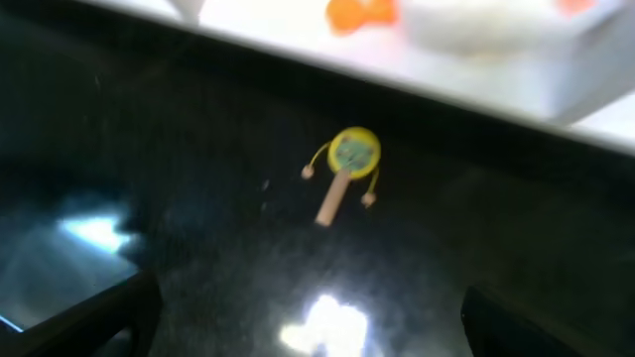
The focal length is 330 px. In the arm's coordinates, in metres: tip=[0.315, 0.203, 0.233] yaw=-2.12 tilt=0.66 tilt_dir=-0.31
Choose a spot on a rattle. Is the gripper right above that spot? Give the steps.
Rattle: at (353, 148)
Spot straight below the gripper: (360, 245)
Gap right in the image ≈ -0.006 m
Gap up in the image ≈ 0.096 m
Image right, in the arm's axes = (cos(yaw), sin(yaw)) = (cos(-2.12), sin(-2.12)) = (-0.522, -0.853)
Image up, in the arm's axes = (-sin(yaw), cos(yaw)) = (0.853, -0.522)
Move = gap right · image right + gap up · image up = -0.006 · (-0.522, -0.853) + 0.096 · (0.853, -0.522) = (0.085, -0.045) m
New position = tip + move = (0.315, 0.203) + (0.085, -0.045) = (0.400, 0.158) m
Length of the move = √(0.085² + (-0.045)²) = 0.096 m
Lined up (within 0.02 m)? 0.096 ≥ 0.02, so no
